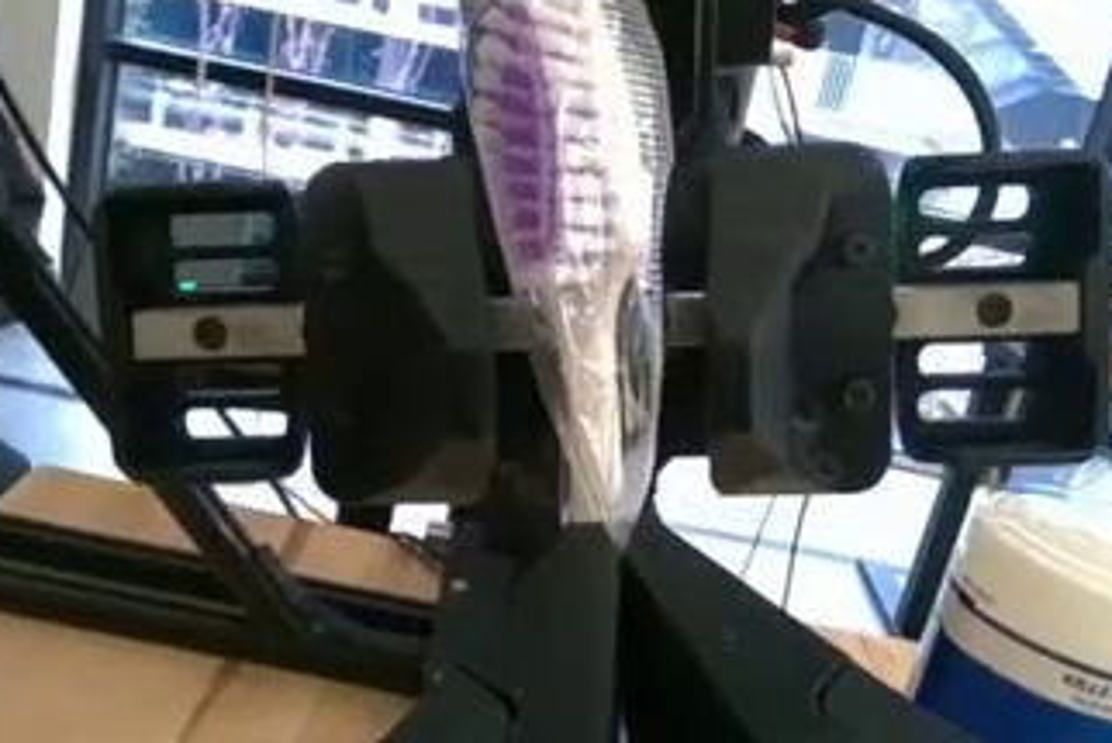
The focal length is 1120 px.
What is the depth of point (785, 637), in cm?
7.9
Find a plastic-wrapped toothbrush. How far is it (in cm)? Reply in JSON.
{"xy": [554, 77], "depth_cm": 10.4}
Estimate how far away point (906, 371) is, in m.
0.202
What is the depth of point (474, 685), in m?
0.071
